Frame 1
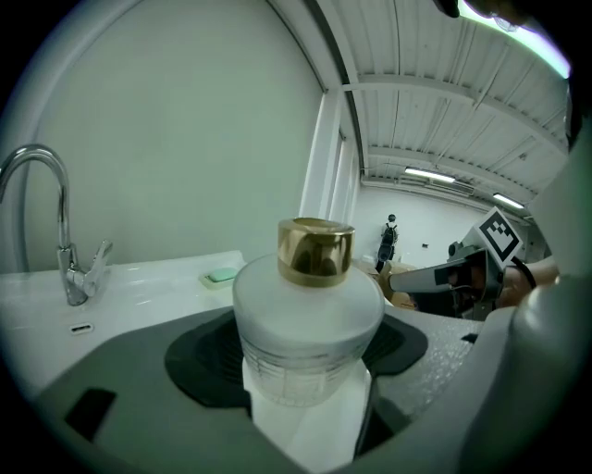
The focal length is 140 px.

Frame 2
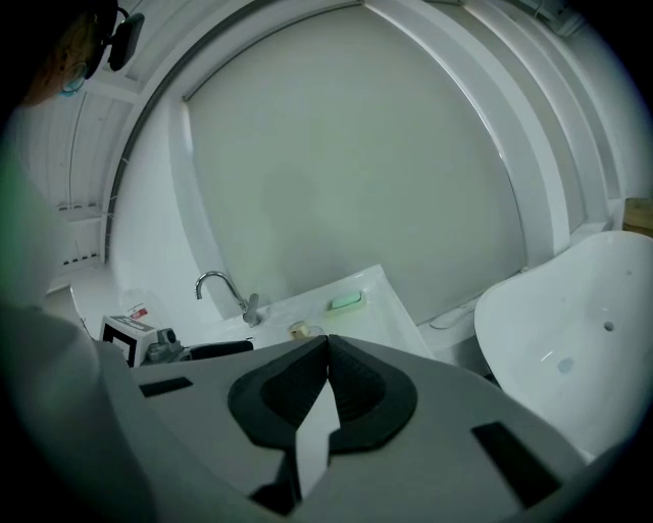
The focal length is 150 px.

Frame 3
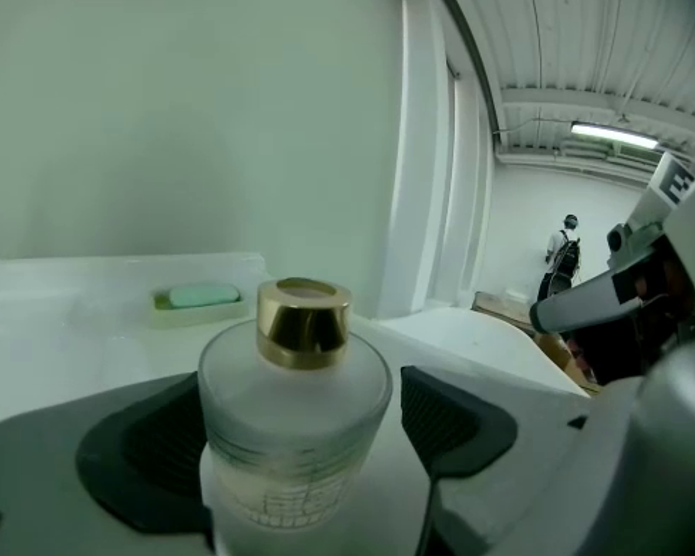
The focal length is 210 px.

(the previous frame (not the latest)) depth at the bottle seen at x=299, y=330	0.22 m
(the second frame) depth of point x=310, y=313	0.51 m
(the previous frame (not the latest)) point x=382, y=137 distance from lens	0.53 m
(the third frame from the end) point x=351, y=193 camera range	3.00 m
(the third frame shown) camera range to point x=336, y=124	0.64 m
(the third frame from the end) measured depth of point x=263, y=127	0.67 m
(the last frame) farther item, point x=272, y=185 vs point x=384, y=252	point x=384, y=252
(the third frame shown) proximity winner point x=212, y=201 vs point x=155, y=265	point x=155, y=265
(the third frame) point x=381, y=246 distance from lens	1.06 m
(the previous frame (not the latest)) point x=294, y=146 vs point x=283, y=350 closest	point x=283, y=350
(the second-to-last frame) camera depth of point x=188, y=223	0.65 m
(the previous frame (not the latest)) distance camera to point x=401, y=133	0.51 m
